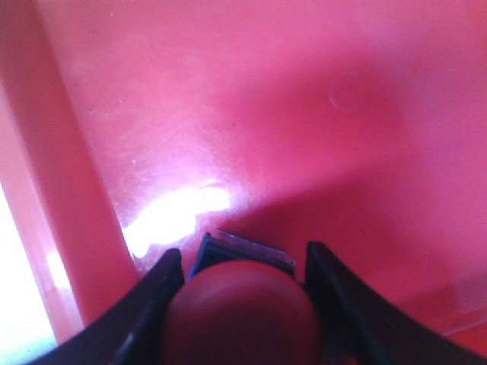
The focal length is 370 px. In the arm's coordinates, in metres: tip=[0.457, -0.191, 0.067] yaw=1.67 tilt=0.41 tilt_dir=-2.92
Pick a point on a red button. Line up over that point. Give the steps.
Red button: pixel (242, 311)
Going straight down, the gripper lands at: (250, 276)
Offset right in the picture: about 0.000 m
Offset up in the picture: about 0.000 m
Picture right, in the arm's axes = (cos(yaw), sin(yaw)) = (cos(1.67), sin(1.67)) = (-0.099, 0.995)
Picture up, in the arm's axes = (-sin(yaw), cos(yaw)) = (-0.995, -0.099)
Move = offset right * picture right + offset up * picture up = 0.000 * (-0.099, 0.995) + 0.000 * (-0.995, -0.099) = (0.000, 0.000) m
Goal = tip + move = (0.457, -0.191) + (0.000, 0.000) = (0.457, -0.191) m
Length of the move = sqrt(0.000^2 + 0.000^2) = 0.000 m
Lined up before moving (within 0.02 m)? 0.000 < 0.02, so yes
